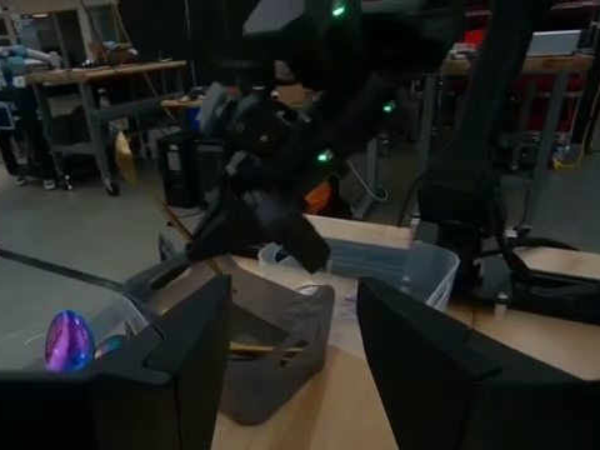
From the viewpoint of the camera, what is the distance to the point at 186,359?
62 mm

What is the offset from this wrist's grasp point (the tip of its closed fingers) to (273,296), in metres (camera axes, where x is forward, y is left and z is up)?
(0.352, 0.032, -0.062)

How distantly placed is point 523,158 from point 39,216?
3.774m

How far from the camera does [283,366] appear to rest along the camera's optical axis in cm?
35.6

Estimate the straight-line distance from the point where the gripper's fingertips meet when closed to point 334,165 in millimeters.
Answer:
208

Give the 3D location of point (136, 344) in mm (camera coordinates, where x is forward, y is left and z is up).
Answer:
(65, 27, -20)

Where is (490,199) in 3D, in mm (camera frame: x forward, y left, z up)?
(471, -212, 29)

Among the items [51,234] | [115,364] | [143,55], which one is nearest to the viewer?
[115,364]

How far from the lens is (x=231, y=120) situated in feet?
0.890

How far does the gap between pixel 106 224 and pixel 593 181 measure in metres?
3.730

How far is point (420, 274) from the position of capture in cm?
51.8

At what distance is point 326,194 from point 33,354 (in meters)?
2.452

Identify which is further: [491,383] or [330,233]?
[330,233]

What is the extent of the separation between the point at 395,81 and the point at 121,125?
397.9 cm

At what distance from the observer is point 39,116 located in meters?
3.342

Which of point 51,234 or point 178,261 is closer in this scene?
point 178,261

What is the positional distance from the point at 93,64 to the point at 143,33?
145.2 cm

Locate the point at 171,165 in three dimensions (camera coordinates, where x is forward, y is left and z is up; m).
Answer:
(3.016, 0.979, 0.452)

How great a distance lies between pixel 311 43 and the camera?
0.253 metres

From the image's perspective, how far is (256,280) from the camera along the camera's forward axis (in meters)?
0.473

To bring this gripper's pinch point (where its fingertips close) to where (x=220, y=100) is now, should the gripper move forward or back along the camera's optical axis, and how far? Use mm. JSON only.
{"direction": "forward", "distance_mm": 166}

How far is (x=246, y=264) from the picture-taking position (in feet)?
1.984

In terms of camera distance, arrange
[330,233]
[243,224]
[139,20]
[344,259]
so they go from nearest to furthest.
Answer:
[243,224] → [344,259] → [330,233] → [139,20]

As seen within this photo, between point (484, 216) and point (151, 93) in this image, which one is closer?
point (484, 216)

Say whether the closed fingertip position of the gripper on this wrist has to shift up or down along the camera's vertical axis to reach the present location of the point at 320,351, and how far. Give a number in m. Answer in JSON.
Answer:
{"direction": "down", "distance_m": 0.106}

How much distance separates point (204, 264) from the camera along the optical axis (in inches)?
19.49
